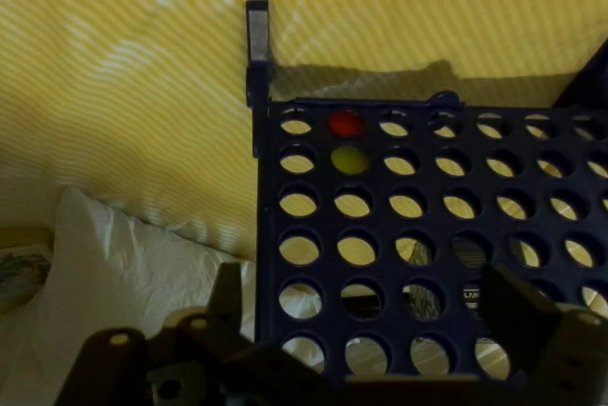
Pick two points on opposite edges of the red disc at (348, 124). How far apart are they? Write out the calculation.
Real size ≈ 2.5 cm
Opposite edges: (327, 124), (364, 124)
Size in the image = 364 - 327 = 37 px
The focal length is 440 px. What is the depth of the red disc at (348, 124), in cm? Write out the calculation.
Distance = focal length * real size / size in the image = 440 * 2.5 / 37 = 29.7 cm
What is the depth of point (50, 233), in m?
0.52
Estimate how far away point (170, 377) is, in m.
0.11
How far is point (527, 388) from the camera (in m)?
0.08
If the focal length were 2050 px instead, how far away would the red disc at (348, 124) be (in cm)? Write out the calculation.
Distance = focal length * real size / size in the image = 2050 * 2.5 / 37 = 138.5 cm
